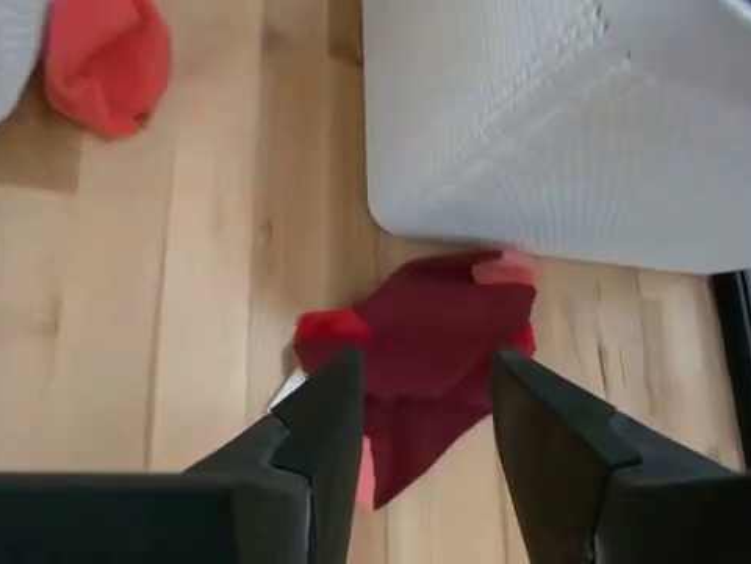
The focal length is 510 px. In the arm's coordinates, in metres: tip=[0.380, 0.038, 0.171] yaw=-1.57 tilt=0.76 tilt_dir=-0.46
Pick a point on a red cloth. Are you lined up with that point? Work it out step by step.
Red cloth: at (427, 329)
Going straight down, the gripper lands at: (263, 414)
Error right in the image ≈ 0.083 m
Error up in the image ≈ 0.046 m
Image right, in the arm's axes = (cos(yaw), sin(yaw)) = (cos(-1.57), sin(-1.57)) = (0.001, -1.000)
Image up, in the arm's axes = (-sin(yaw), cos(yaw)) = (1.000, 0.001)
Move = error right · image right + error up · image up = 0.083 · (0.001, -1.000) + 0.046 · (1.000, 0.001) = (0.046, -0.083) m
Target = tip + move = (0.380, 0.038) + (0.046, -0.083) = (0.426, -0.045) m
Distance to move = √(0.046² + (-0.083)²) = 0.095 m
Lined up (within 0.02 m)? 0.095 ≥ 0.02, so no
